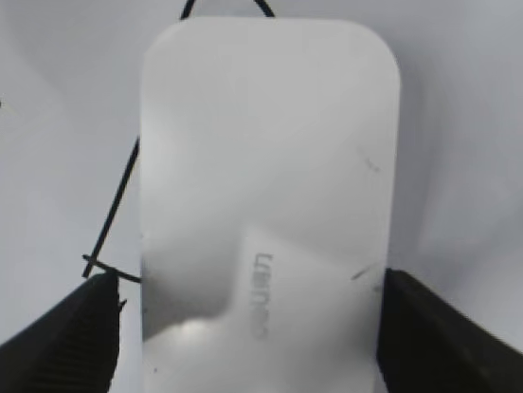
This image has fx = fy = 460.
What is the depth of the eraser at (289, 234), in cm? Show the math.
Actual size ≈ 5.9 cm
Edge pixels: (141, 232), (387, 236)
Apparent size = √((387 - 141)² + (236 - 232)²) = 246 px
Depth = focal length × actual size / apparent size = 460 × 5.9 / 246 = 11.0 cm
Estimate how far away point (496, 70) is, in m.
0.131
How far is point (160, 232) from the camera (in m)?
0.113
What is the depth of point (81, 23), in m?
0.137
